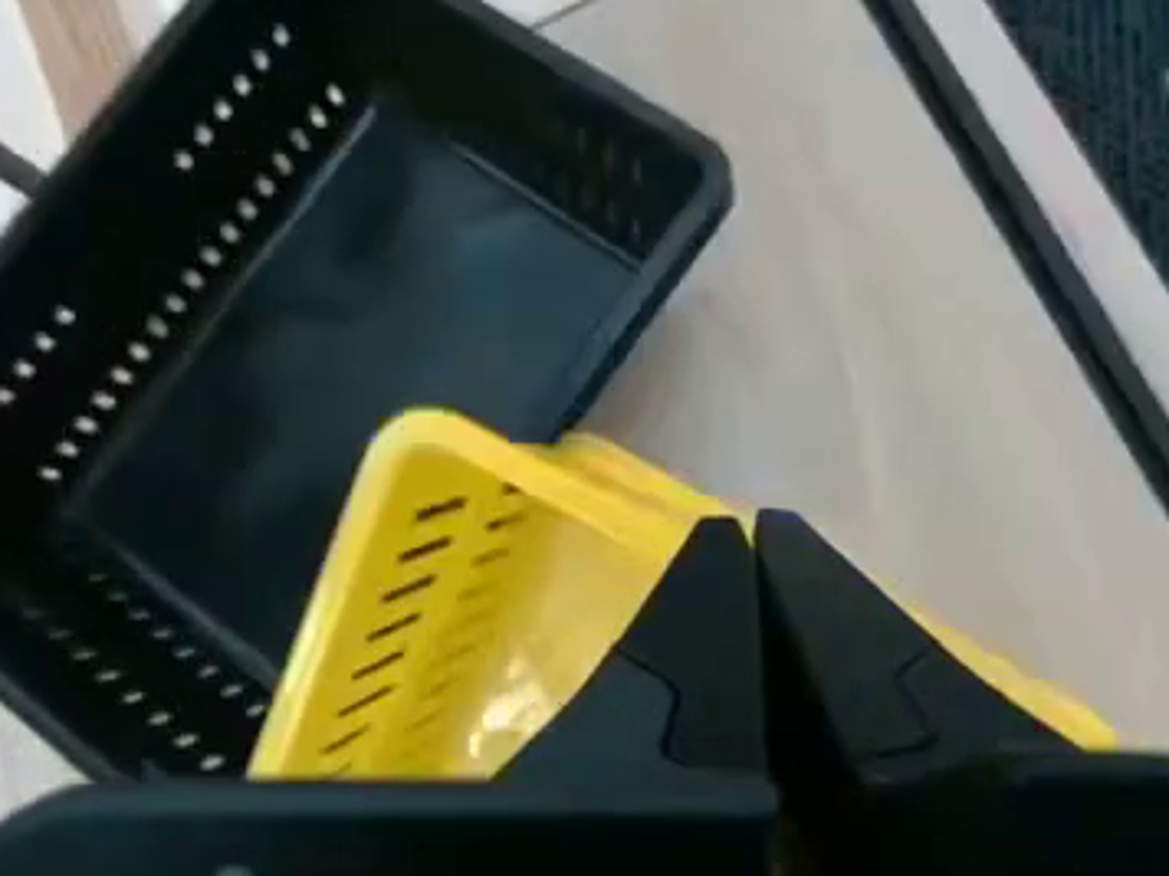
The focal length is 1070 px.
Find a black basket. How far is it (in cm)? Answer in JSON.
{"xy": [369, 218], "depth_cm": 26.0}
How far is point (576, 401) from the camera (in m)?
0.20
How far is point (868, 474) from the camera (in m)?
0.25
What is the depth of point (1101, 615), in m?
0.24
